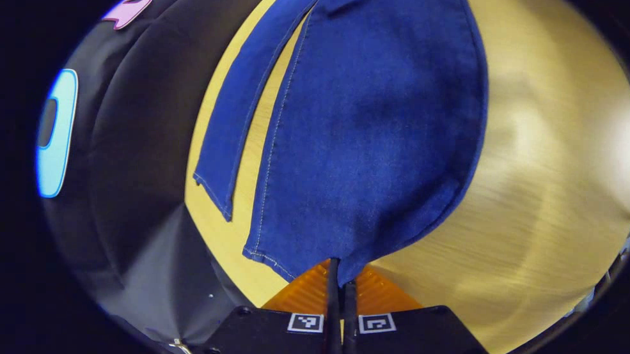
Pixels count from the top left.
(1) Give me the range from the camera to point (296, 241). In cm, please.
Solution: 18.1 centimeters
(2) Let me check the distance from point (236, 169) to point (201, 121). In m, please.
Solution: 0.248 meters
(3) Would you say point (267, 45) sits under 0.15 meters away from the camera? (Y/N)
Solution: N
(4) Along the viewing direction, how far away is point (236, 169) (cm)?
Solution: 27.1 centimeters
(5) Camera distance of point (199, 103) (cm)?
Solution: 42.9 centimeters
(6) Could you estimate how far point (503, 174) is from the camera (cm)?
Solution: 8.1 centimeters
